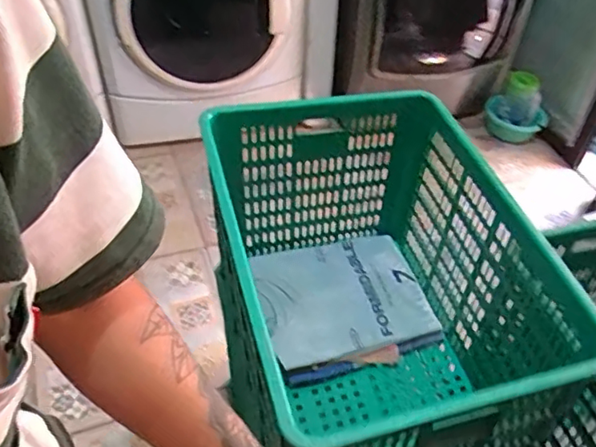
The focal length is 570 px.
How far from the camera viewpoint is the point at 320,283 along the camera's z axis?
3.796 feet

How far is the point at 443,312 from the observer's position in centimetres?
108.6

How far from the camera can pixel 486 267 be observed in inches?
36.16

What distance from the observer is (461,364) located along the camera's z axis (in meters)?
1.049

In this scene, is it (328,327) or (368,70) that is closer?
(328,327)

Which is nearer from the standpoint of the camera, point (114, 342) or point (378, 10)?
point (114, 342)

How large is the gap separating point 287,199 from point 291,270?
0.514 ft

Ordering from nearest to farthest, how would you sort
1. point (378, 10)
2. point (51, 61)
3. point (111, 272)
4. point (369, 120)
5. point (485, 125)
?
point (51, 61)
point (111, 272)
point (369, 120)
point (378, 10)
point (485, 125)

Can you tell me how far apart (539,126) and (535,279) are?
160.4 cm

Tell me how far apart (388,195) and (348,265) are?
0.173 meters

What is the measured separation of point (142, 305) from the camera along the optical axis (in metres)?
0.449

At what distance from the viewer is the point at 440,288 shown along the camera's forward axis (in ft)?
3.613

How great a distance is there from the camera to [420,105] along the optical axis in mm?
1019

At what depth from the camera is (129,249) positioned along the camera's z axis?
0.417 meters

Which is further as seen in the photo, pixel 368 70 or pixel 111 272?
pixel 368 70

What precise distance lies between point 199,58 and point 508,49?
1.187 metres

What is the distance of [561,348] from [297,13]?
1434 mm

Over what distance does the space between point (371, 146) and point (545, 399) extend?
58.1cm

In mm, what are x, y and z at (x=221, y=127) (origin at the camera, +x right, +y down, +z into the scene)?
(-122, -157, 967)

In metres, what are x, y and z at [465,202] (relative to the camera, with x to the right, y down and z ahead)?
(0.291, -0.037, 0.960)

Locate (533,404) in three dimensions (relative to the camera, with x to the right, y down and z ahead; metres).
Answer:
(0.293, 0.226, 0.674)

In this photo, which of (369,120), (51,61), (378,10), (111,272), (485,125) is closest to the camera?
(51,61)

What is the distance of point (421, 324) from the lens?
1094 mm
